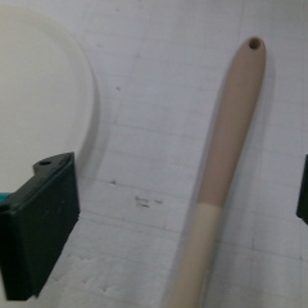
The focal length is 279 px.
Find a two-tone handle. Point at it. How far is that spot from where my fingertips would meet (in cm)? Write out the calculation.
Where the fingertips would meet: at (185, 169), depth ≈ 11.2 cm
Two-tone handle: at (229, 135), depth ≈ 16.6 cm
Ahead = object depth - fingertip depth = 16.6 - 11.2 = 5.4 cm
Right of the fingertips ≈ 3.1 cm
Down from the fingertips ≈ -1.7 cm
Distance = √(ahead² + right² + down²) = √(5.4² + 3.1² + (-1.7)²) = 6.5 cm
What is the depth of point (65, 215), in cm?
8.9
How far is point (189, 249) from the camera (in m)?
0.141
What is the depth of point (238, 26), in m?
0.216
